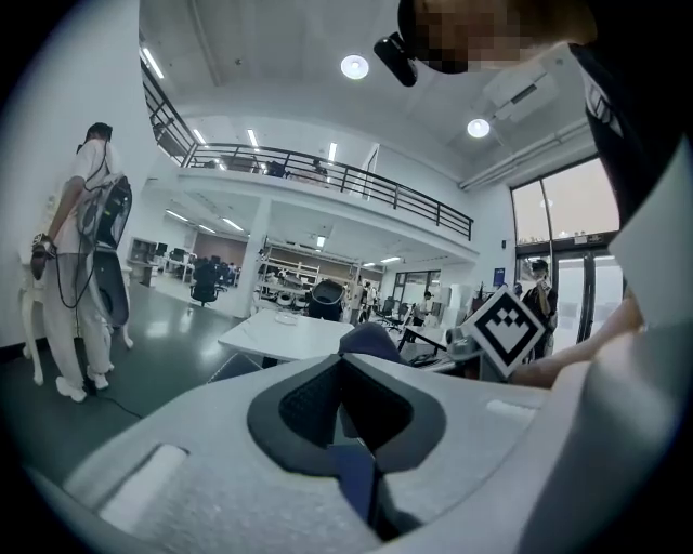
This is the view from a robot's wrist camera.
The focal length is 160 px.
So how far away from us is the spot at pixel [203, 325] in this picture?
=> 2.03 m
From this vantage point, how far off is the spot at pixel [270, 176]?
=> 2.74 m
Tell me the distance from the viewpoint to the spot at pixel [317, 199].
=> 2.99 m
